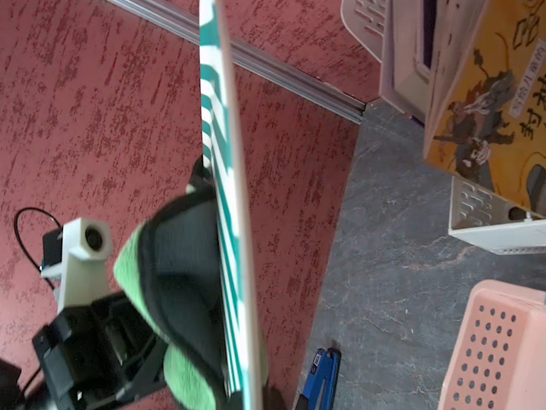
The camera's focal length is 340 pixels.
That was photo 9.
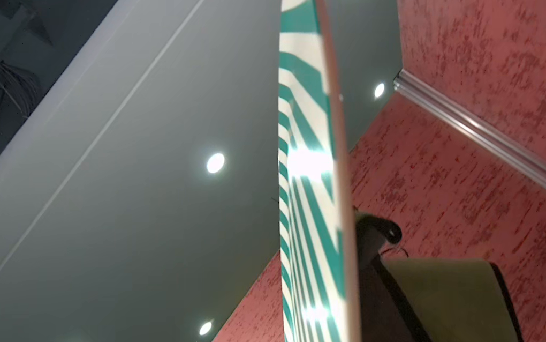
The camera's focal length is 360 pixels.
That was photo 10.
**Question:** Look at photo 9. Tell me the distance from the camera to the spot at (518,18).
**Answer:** 0.271 m

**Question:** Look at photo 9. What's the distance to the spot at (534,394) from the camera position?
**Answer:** 0.349 m

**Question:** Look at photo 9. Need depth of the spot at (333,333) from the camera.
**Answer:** 0.670 m

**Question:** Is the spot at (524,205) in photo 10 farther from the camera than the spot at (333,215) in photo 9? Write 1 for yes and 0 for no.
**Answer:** 0

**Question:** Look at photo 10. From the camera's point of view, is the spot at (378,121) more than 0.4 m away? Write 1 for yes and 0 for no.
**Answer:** 1

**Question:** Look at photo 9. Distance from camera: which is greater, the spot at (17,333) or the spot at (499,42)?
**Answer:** the spot at (17,333)

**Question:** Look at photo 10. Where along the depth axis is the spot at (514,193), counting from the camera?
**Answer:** 0.670 m

